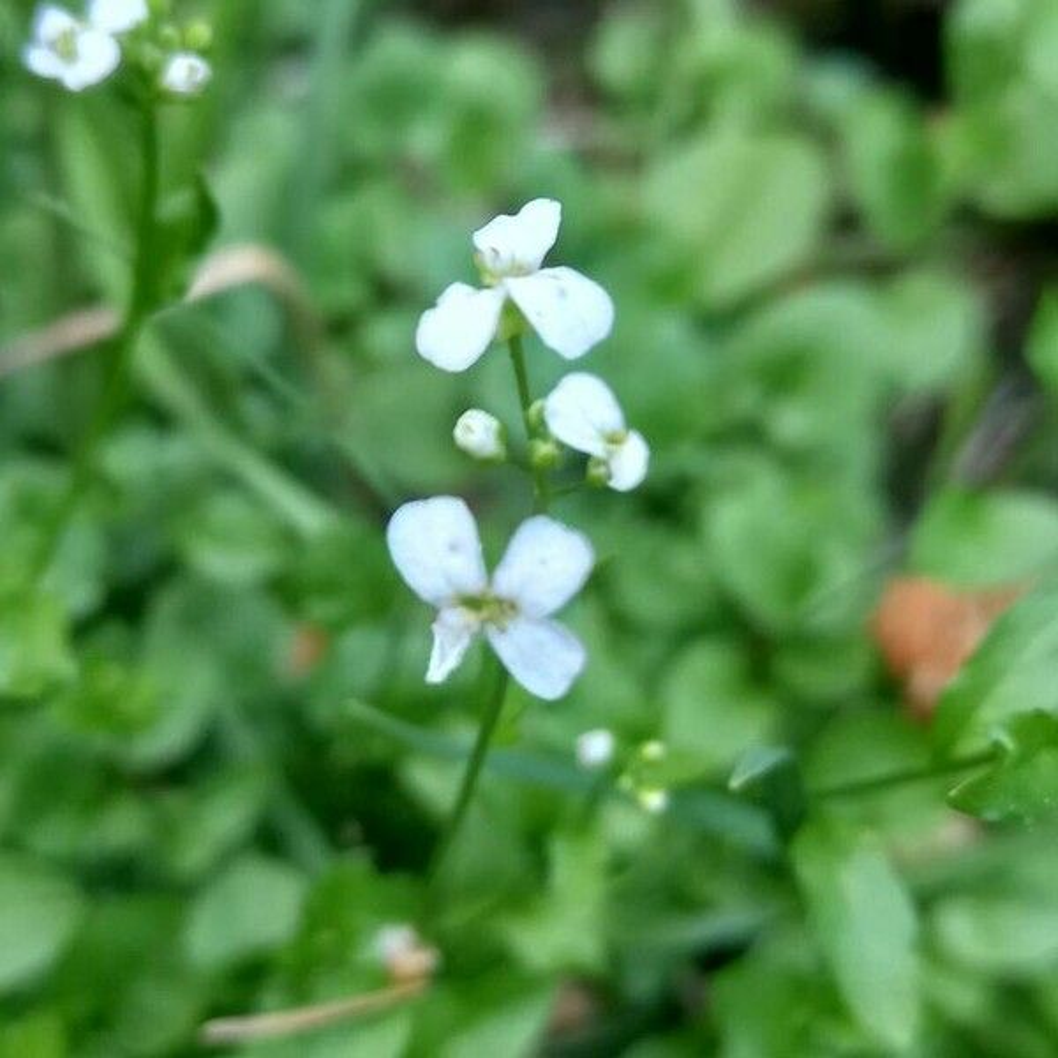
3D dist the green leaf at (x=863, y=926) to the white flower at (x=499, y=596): 4 centimetres
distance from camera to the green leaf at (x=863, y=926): 15 centimetres
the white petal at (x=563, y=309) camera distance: 13 centimetres
